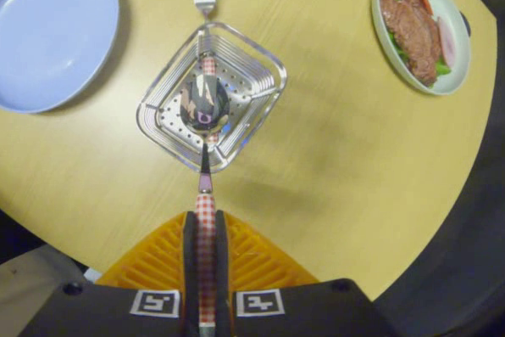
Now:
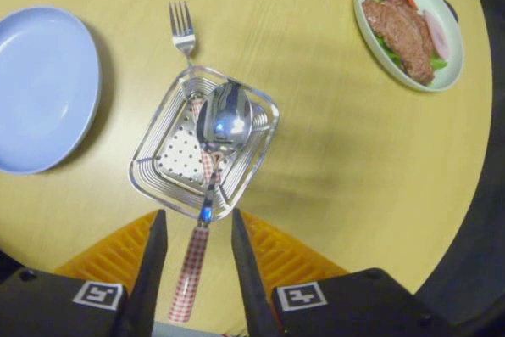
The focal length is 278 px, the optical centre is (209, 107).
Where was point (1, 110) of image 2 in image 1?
[12, 50]
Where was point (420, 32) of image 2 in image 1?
[431, 36]
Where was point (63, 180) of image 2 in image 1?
[63, 123]
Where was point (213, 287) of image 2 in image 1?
hidden
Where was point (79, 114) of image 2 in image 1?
[90, 58]
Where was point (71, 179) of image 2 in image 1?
[72, 122]
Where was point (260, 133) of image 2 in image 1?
[262, 98]
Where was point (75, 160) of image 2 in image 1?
[79, 103]
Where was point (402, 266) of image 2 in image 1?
[374, 258]
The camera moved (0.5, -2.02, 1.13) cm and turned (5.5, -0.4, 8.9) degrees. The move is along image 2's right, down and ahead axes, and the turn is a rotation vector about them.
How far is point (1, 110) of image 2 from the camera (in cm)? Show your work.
In image 1: (12, 50)
Lens distortion: too large to triangulate
Depth by eye ≈ 27.5 cm
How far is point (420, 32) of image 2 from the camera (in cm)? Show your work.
In image 1: (431, 36)
Lens distortion: too large to triangulate
Depth by eye ≈ 27.0 cm
